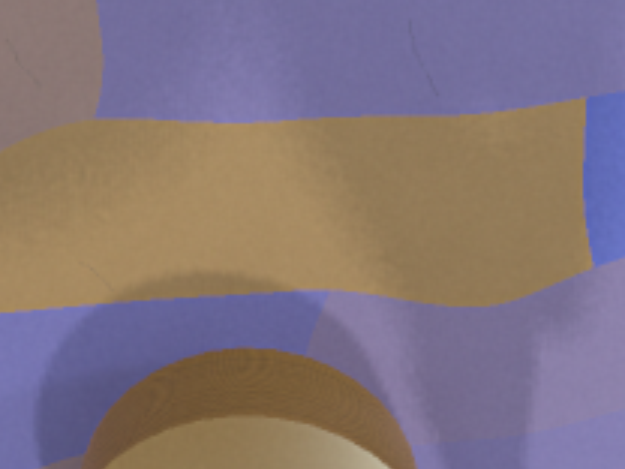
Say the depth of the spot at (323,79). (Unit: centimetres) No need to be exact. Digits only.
13
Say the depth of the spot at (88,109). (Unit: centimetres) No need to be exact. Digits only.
13
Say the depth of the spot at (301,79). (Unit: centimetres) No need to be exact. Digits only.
13
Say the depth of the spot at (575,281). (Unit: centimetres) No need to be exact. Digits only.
14
